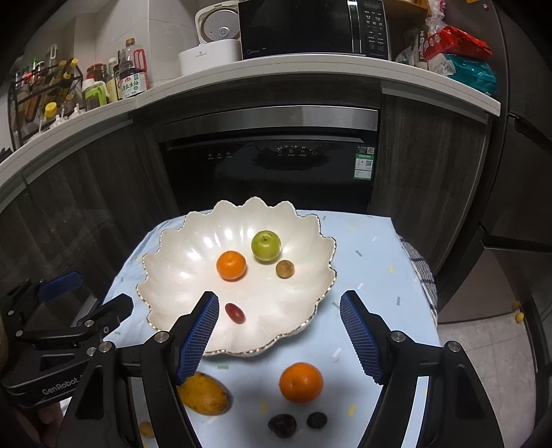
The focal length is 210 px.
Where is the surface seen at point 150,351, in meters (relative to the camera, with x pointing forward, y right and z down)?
(0.062, -0.049, 0.044)

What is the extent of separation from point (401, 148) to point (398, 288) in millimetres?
325

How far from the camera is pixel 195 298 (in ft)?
0.965

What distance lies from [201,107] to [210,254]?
35.9cm

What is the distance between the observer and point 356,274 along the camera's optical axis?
0.317m

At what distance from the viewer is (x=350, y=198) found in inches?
20.50

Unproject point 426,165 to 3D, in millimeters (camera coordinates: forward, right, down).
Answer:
(408, 362, -175)

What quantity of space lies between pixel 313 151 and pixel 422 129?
0.890 ft

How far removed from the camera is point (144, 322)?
0.868ft

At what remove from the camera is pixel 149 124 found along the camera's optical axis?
1.527 feet

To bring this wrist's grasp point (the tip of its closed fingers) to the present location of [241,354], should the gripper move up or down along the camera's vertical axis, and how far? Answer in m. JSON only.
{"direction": "down", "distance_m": 0.072}

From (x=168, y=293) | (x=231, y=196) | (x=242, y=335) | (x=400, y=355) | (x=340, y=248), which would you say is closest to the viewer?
(x=400, y=355)

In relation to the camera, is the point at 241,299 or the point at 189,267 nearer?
the point at 241,299

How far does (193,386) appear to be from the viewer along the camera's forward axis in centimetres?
17.3

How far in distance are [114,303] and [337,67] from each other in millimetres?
479

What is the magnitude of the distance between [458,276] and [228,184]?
0.765m

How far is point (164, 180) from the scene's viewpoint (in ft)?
1.916

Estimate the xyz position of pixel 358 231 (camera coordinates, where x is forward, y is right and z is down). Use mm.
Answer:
(394, 153, -11)

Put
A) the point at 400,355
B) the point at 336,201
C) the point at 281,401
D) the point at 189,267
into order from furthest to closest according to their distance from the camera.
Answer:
the point at 336,201 → the point at 189,267 → the point at 281,401 → the point at 400,355

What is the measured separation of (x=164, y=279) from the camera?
29.2 centimetres

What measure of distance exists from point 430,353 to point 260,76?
0.500 meters

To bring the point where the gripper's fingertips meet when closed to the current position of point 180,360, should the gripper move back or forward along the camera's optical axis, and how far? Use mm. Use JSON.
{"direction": "back", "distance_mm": 65}

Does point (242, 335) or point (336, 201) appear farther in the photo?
point (336, 201)

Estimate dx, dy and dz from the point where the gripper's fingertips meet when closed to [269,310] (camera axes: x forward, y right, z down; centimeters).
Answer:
(14.7, -1.4, 6.3)

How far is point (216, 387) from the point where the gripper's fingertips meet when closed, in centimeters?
15.0

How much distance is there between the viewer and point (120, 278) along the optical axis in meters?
0.324
